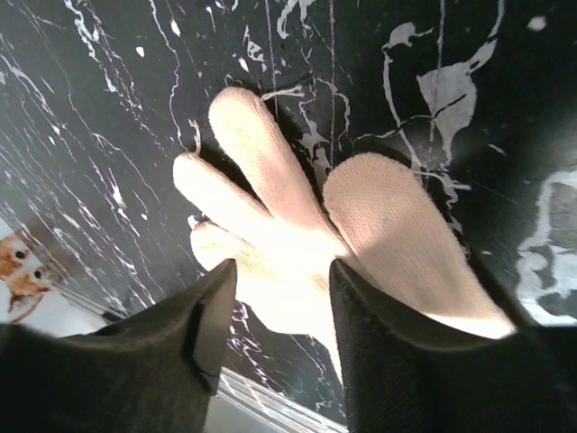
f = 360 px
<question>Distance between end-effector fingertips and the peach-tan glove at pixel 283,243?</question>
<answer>Estimated at 1.1 cm.</answer>
